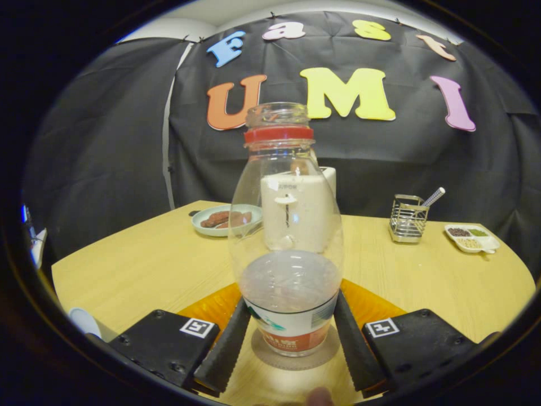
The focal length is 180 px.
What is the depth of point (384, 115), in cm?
48.6
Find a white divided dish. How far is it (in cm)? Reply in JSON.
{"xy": [240, 207], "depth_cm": 9.1}
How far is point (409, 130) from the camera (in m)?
0.466
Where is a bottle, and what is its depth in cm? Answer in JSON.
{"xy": [285, 244], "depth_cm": 8.5}
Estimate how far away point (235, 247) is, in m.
0.095
